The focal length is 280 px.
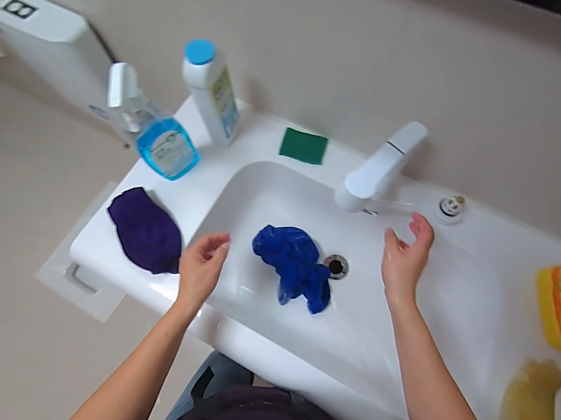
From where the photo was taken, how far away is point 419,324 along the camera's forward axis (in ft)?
1.320

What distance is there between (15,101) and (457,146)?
2186 millimetres

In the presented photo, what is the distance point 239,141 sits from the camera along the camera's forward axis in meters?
0.652

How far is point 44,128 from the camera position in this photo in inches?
67.79

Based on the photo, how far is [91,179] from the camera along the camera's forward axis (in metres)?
1.904

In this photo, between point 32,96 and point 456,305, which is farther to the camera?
point 32,96

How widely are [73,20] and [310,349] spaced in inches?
36.88

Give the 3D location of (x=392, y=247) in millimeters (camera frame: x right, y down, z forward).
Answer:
(171, 58, 432)

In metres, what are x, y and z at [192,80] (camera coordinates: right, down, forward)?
(-0.144, -0.212, 0.459)

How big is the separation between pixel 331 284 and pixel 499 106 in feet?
1.555

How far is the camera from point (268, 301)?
2.097ft

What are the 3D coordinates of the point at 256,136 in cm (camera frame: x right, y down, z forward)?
(-5.6, -17.1, 65.6)

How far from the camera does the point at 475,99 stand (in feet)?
1.664

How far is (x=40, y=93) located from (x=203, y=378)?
6.276ft

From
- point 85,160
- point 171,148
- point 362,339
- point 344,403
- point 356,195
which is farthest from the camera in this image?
point 85,160

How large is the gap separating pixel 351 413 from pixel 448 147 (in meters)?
0.527

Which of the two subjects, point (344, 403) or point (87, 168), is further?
point (87, 168)

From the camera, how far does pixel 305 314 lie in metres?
0.630

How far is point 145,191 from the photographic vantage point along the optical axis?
57.3 cm

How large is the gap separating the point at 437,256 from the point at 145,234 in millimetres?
599

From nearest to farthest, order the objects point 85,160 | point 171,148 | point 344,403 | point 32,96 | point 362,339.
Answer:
point 344,403 < point 171,148 < point 362,339 < point 32,96 < point 85,160

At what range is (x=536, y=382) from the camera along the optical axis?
1.454 ft

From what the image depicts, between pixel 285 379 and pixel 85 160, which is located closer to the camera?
pixel 285 379
